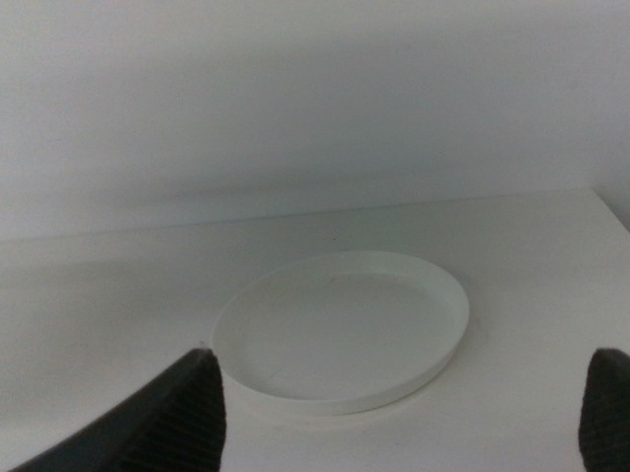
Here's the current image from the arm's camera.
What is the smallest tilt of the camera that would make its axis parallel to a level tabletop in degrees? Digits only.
25

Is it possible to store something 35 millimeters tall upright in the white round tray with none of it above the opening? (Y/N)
N

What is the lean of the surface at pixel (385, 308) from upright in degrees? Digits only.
89

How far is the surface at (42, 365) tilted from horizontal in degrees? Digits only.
0

